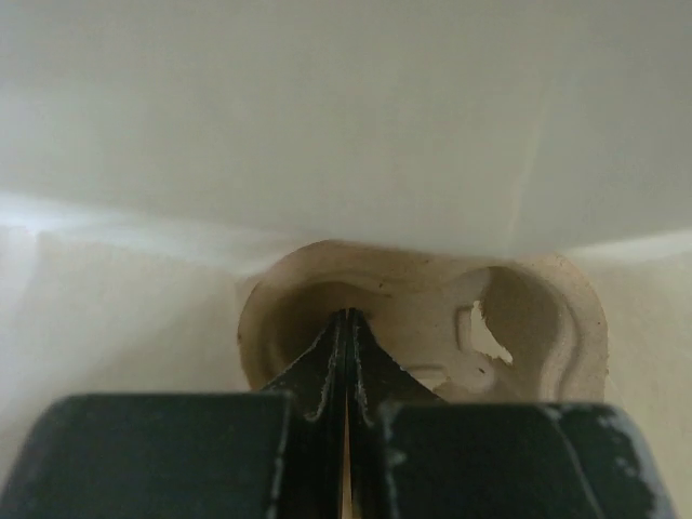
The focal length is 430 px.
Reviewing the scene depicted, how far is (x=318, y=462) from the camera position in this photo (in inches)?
2.09

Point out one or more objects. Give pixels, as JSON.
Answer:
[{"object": "pale pulp cup tray", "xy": [508, 314]}]

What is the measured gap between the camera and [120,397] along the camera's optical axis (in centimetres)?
3.5

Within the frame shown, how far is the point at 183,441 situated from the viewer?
0.032 meters

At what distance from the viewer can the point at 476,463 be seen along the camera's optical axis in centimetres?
3.1

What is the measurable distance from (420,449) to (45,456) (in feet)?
0.091

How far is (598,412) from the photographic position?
0.033 m

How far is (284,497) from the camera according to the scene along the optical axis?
3.7cm

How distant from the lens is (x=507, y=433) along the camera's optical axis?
32mm

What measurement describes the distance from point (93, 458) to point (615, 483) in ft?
0.124

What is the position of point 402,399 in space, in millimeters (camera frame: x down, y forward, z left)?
(11, 34, -4)

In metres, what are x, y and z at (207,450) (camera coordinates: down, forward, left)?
(0.014, 0.031, 0.011)

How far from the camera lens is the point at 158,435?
0.032 metres

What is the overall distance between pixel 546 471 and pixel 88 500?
33mm
